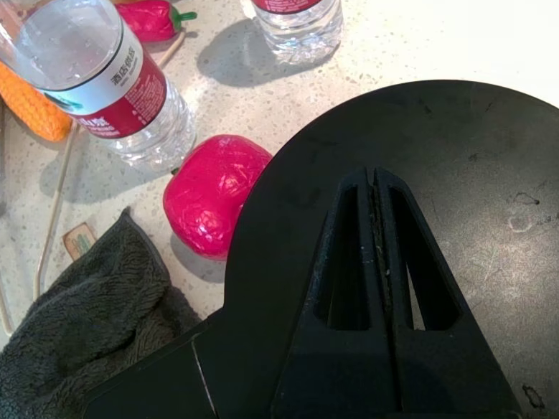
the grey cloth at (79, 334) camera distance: 0.290 metres
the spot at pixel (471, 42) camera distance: 0.342 metres
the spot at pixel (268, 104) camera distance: 0.369 metres
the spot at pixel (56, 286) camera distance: 0.330 metres
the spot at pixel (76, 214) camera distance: 0.365 metres
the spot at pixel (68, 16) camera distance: 0.248 metres
